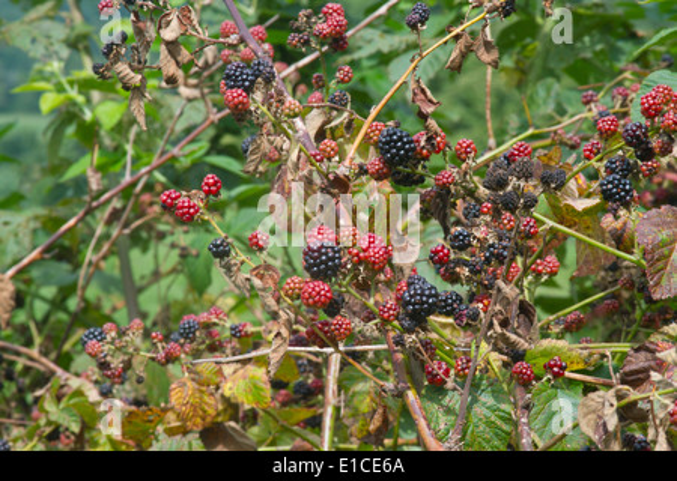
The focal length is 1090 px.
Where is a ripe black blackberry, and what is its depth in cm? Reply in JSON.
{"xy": [420, 301], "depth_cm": 48.8}
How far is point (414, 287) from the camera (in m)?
0.492
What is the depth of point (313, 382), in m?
0.674
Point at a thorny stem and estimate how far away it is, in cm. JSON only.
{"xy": [402, 83], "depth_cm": 52.8}
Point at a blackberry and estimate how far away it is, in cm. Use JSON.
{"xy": [396, 146], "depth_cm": 50.9}
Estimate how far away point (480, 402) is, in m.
0.517
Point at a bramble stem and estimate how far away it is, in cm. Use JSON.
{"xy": [590, 241], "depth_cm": 52.9}
